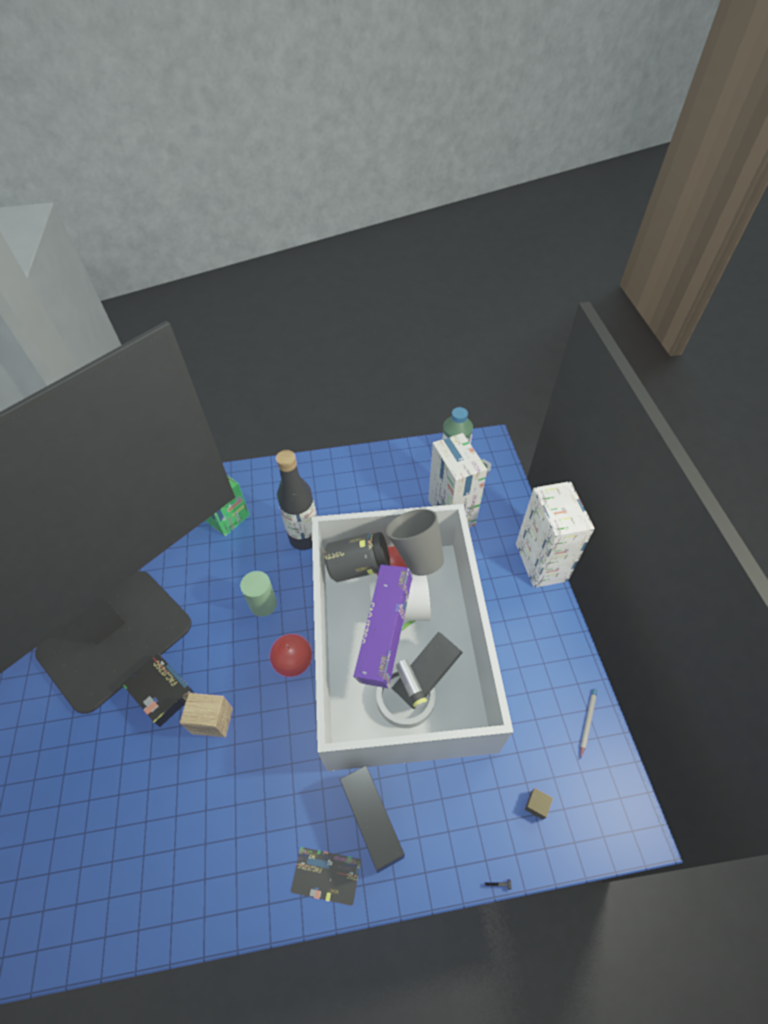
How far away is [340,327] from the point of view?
101.78 inches

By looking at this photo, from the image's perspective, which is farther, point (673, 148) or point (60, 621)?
point (673, 148)

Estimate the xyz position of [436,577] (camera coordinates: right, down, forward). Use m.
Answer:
(0.095, 0.119, 1.028)

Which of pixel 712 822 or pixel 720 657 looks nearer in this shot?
pixel 720 657

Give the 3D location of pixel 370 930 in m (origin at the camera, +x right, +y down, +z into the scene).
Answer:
(-0.031, 0.954, 1.293)

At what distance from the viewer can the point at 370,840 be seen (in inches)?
29.11

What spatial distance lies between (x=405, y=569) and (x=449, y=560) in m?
0.18

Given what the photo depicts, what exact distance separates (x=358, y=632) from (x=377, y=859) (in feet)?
1.12

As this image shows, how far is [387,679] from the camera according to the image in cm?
83.0

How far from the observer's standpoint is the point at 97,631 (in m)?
0.94

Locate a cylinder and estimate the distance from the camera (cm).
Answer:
(259, 593), 93.2 cm

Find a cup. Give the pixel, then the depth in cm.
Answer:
(421, 546), 88.3 cm

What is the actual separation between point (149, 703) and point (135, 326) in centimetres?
222.6

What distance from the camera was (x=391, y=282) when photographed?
9.141ft

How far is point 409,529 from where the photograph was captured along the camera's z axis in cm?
95.2

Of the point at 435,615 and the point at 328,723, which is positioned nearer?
the point at 328,723

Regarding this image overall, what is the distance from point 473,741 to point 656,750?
0.42 metres

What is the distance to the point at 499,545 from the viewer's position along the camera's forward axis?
1.07 m

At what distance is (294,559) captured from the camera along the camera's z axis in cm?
105.9
